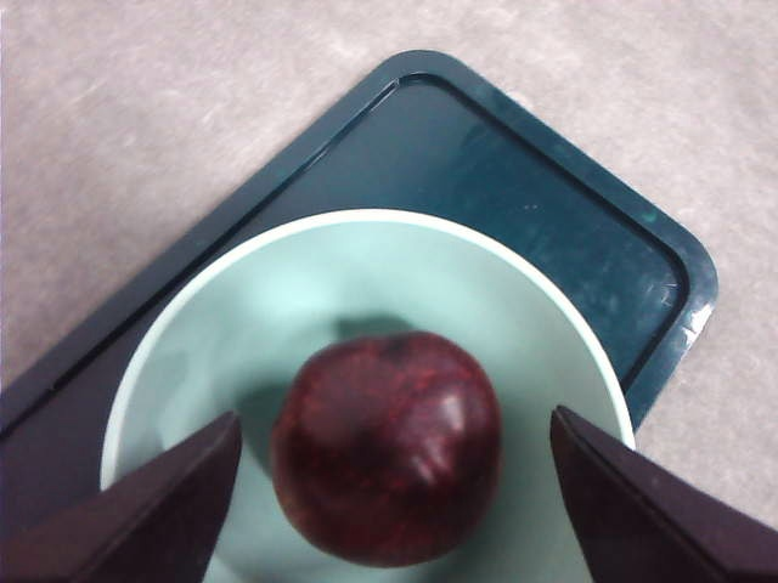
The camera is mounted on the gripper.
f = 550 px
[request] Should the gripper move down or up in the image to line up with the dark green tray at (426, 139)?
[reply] up
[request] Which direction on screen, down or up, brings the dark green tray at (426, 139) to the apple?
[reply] down
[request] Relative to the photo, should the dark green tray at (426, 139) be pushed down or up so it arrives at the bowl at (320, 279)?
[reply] down
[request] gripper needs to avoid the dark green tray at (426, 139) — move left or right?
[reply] left
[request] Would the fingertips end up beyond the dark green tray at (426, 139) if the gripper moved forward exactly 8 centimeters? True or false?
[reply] false
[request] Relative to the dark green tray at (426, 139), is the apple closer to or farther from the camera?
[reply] closer
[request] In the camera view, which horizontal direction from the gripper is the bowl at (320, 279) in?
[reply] left
